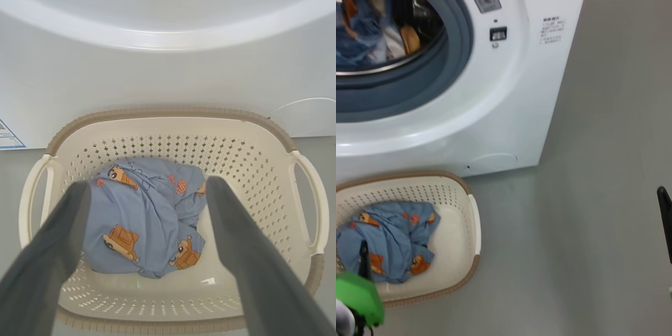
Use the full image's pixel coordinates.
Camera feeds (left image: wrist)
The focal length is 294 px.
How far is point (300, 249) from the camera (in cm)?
30.0
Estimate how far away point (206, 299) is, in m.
0.368
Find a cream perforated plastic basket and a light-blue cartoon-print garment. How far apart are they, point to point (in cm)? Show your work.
Cream perforated plastic basket: pixel (175, 115), depth ≈ 35.9 cm
Light-blue cartoon-print garment: pixel (144, 223), depth ≈ 37.4 cm
Offset across the image ≈ 14.2 cm
Depth offset = 37.4 − 35.9 = 1.5 cm
Total distance = √(offset across the image² + depth offset²) = √(14.2² + 1.5²) = 14.3 cm
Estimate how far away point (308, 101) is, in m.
0.377
